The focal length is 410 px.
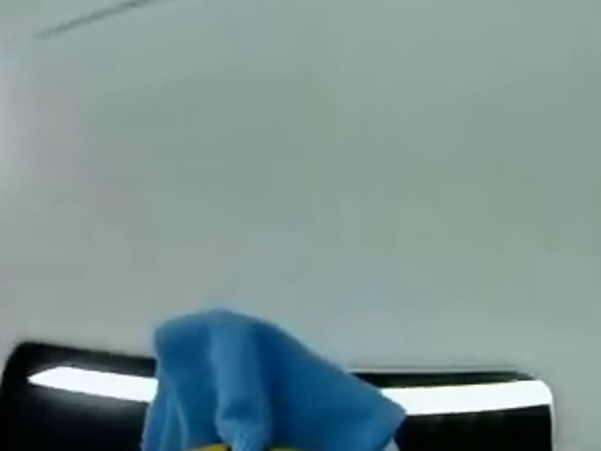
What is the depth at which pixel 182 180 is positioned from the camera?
193 mm

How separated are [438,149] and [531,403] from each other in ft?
0.384

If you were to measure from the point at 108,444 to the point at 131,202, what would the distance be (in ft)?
0.378

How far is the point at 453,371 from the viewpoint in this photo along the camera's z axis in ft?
0.420

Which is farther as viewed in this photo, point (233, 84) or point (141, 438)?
point (233, 84)

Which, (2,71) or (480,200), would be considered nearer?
(480,200)

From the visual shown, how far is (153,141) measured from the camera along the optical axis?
0.694 ft

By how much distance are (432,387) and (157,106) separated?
20.6 centimetres

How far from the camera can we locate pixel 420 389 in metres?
0.126

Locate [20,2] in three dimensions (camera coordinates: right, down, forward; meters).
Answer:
(-0.384, -0.344, 0.435)

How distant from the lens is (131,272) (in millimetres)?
170

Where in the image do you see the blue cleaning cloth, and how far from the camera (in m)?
[266, 383], 0.116 m

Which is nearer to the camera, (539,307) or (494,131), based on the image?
(539,307)

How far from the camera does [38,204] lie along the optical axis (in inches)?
7.92

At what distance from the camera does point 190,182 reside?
192 millimetres

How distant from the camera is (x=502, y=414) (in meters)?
0.117

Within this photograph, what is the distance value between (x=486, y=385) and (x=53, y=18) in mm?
492

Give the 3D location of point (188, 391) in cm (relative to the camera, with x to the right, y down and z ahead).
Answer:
(-3.3, 5.1, 11.5)
